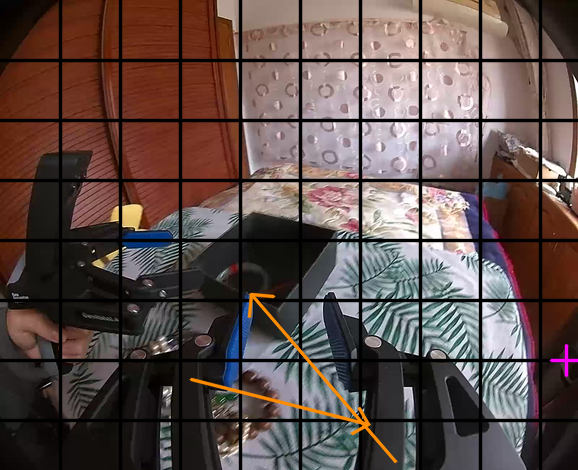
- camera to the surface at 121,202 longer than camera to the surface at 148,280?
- Yep.
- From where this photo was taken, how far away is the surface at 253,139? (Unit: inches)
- In camera coordinates, the surface at 253,139 has a depth of 85.1 in.
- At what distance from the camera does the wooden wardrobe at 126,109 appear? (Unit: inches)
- The depth of the wooden wardrobe at 126,109 is 23.9 in.
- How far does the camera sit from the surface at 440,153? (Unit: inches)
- Along the camera's viewing axis, the surface at 440,153 is 57.7 in out.
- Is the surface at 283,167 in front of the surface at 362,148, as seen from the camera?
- Yep.
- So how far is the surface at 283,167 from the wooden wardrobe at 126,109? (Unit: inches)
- The actual distance between the surface at 283,167 and the wooden wardrobe at 126,109 is close to 40.2 in.
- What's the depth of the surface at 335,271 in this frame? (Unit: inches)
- Measured from the camera, the surface at 335,271 is 11.0 in away.
